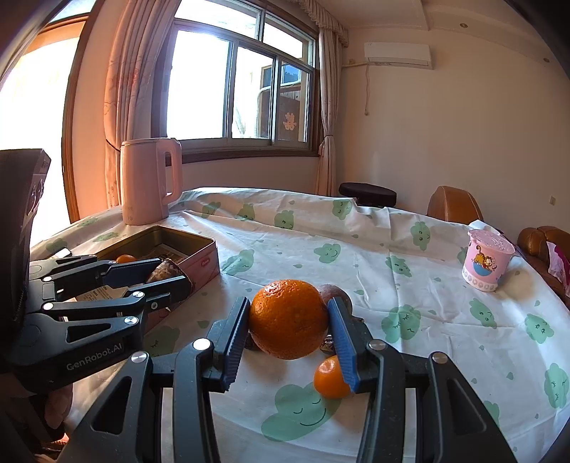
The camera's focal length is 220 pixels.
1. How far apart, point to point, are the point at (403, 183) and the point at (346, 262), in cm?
224.9 centimetres
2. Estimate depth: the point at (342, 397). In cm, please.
13.5 centimetres
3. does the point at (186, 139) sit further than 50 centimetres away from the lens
yes
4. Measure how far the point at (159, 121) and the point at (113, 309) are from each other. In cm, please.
128.8 centimetres
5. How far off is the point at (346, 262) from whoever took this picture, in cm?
33.5 centimetres
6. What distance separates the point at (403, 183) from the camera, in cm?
211.2 centimetres
